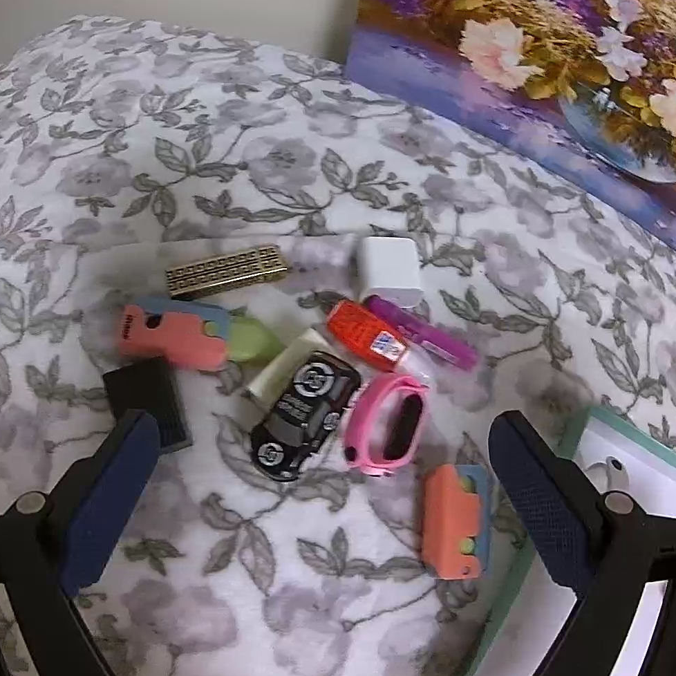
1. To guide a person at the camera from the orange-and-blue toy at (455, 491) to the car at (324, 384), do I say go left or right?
left
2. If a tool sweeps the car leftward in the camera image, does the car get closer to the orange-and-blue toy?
no
